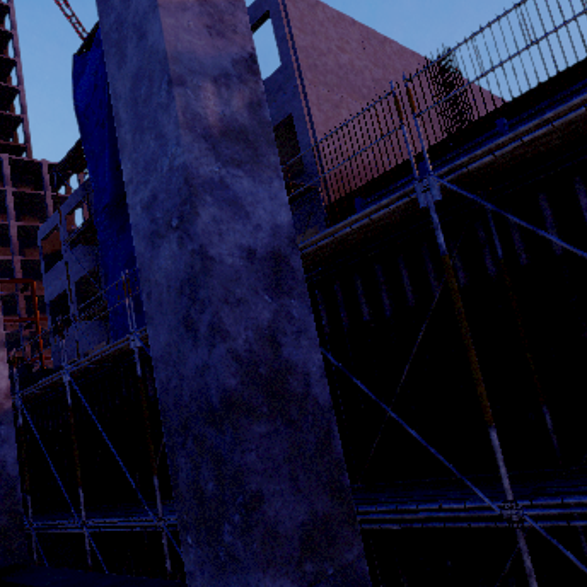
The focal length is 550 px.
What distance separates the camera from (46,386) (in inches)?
710

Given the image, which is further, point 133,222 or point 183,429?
point 133,222

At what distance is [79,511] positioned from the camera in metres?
17.9

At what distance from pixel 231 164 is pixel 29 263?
221 feet

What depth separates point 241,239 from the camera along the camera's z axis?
2.71 metres

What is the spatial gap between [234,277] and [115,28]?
166cm

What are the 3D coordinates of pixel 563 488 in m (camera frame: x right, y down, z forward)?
(3.12, 2.24, 6.00)

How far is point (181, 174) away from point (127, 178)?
556 mm

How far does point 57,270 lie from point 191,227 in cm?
3373

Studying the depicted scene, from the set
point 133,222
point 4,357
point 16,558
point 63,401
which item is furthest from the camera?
point 63,401

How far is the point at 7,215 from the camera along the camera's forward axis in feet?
205

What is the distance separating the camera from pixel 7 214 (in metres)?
62.6

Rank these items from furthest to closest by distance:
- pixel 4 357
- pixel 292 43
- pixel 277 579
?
1. pixel 292 43
2. pixel 4 357
3. pixel 277 579

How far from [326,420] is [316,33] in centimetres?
1933

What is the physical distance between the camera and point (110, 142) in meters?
23.1

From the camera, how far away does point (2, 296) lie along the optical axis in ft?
197

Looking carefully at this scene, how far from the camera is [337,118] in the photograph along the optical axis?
734 inches

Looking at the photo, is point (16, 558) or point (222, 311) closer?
point (222, 311)

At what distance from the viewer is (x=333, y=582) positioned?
2467mm

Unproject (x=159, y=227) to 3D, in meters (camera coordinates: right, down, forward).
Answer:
(-0.66, -0.33, 2.82)

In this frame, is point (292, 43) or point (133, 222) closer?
point (133, 222)

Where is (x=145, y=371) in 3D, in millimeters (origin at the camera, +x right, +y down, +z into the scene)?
(-3935, 2104, 15346)

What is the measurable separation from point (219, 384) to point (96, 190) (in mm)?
23685
